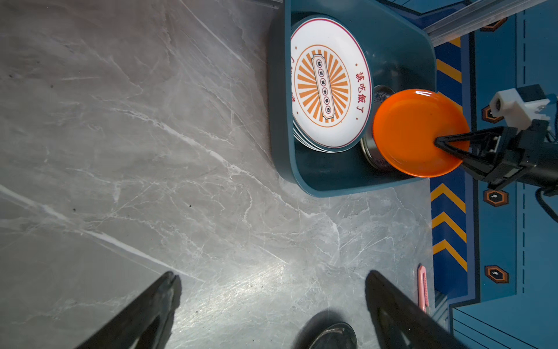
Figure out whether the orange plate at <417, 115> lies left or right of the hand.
right

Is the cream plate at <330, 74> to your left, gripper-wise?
no

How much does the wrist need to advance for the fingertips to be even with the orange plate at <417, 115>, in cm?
28.8 cm

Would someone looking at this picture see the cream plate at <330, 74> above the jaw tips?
yes

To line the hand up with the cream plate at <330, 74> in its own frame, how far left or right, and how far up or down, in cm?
right 9.3 cm, up 7.7 cm

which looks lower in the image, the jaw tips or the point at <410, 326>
the point at <410, 326>

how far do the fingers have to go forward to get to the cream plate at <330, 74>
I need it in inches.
10.4 in

